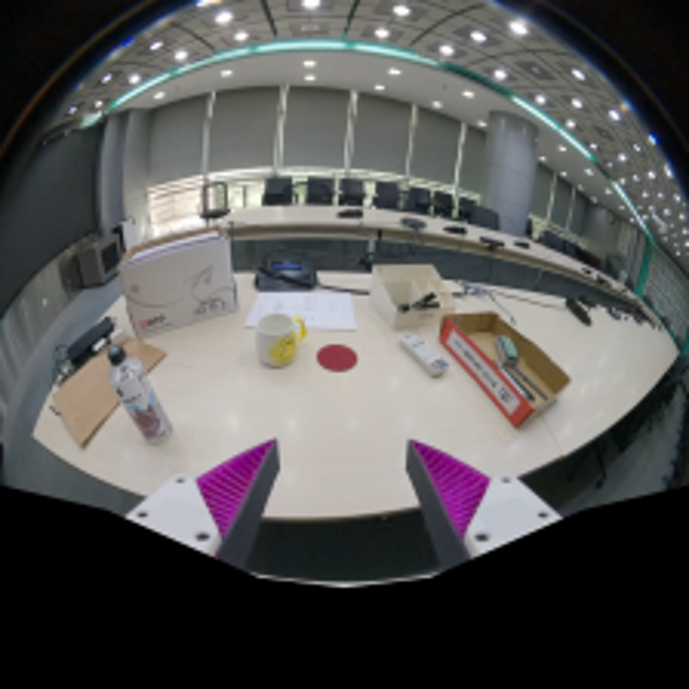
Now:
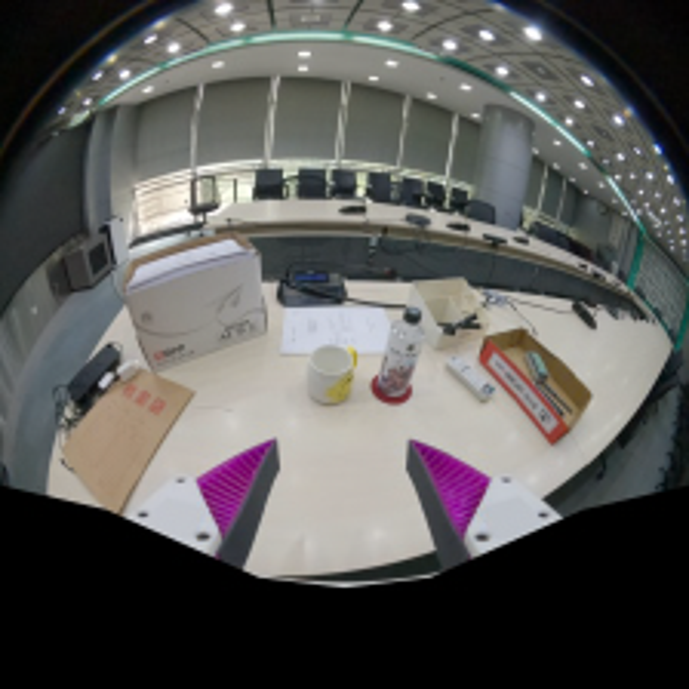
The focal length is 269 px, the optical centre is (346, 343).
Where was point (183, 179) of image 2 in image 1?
[194, 186]
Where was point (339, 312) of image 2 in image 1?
[307, 296]
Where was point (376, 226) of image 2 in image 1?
[371, 228]
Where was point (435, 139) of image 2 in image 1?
[442, 149]
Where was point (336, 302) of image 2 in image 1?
[307, 288]
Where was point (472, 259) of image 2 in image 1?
[469, 263]
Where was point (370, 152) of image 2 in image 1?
[378, 161]
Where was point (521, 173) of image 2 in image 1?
[525, 180]
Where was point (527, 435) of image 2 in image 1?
[484, 414]
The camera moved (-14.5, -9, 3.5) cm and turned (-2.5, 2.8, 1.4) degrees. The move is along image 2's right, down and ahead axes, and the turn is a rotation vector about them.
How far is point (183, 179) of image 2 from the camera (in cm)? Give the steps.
Match in image 1: (194, 186)
Lens distortion: too large to triangulate
Depth ≈ 346.3 cm
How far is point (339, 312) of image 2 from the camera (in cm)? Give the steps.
Match in image 1: (307, 296)
Lens distortion: small
Corrected for the turn = (307, 296) rotated by (2.5, -2.8, -1.4) degrees = (292, 284)
Parallax in x = 292 - 339 = -47 px
Pixels from centre = 292 - 346 = -54 px
Depth = (focal length · move right - pixels from centre · move ahead) / parallax = (269 · (-14.5) - (-54) · 3.5) / (-47) = (-3900.5 - (-189)) / (-47) = -3711.5 / (-47) = 79.0 cm
